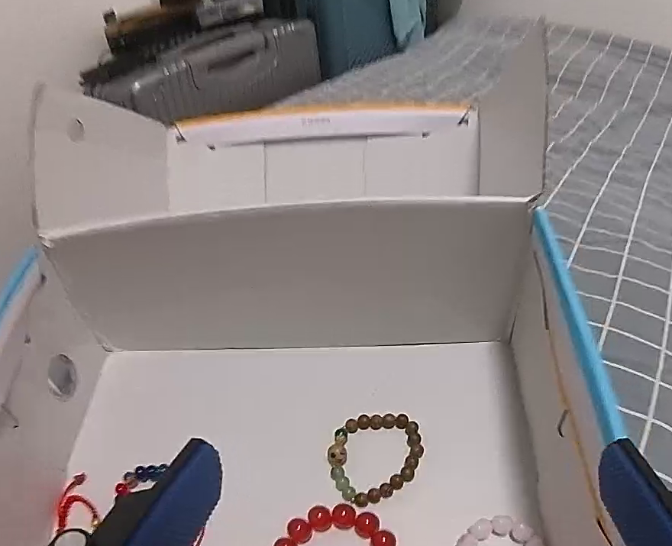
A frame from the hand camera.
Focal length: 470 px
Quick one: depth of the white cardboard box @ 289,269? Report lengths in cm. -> Approximately 29.6 cm
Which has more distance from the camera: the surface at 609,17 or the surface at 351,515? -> The surface at 609,17
